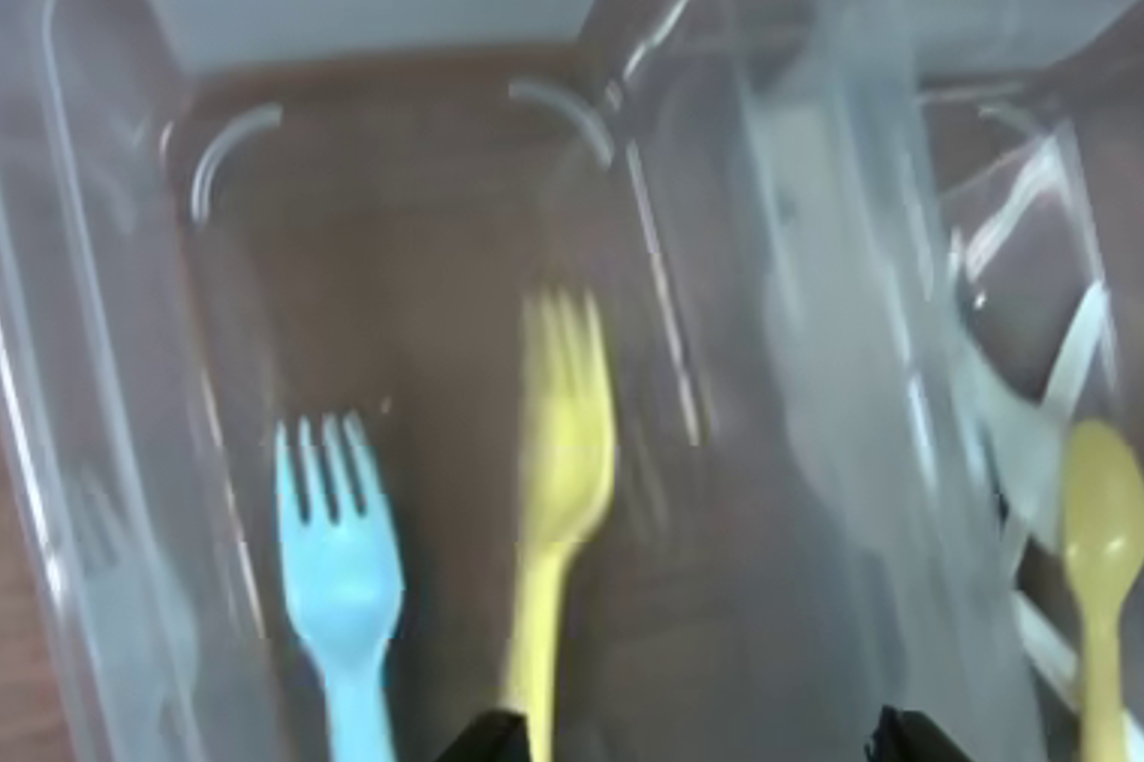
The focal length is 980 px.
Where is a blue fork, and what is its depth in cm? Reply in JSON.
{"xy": [332, 510], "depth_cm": 22.2}
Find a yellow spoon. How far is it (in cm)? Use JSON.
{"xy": [1109, 498], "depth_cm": 27.3}
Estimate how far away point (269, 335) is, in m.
0.23
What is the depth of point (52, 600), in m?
0.21
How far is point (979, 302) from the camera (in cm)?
28.8
